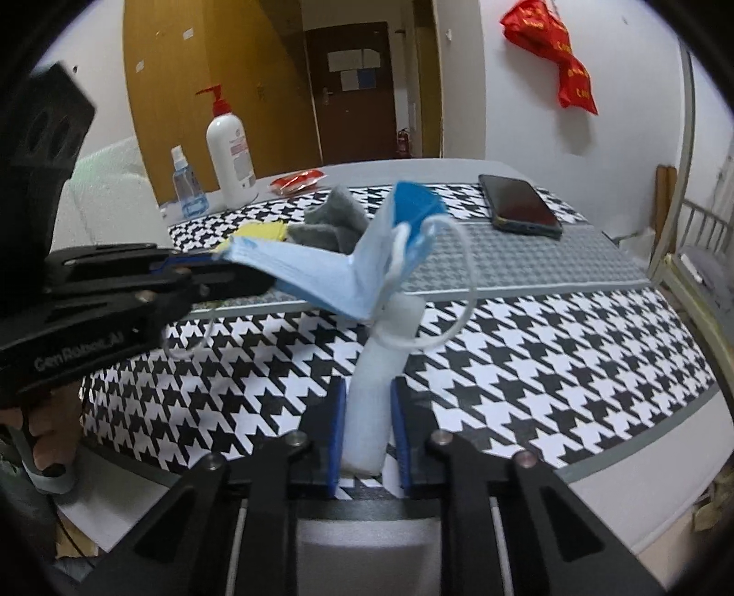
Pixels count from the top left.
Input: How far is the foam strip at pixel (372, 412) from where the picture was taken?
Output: 11.4 centimetres
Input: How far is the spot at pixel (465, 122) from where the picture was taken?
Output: 119.7 centimetres
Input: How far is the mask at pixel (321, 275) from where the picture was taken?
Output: 13.3 centimetres
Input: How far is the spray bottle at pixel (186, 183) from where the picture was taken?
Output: 35.7 centimetres
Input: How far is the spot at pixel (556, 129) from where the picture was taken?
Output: 90.7 centimetres
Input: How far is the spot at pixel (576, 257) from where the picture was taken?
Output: 20.3 centimetres
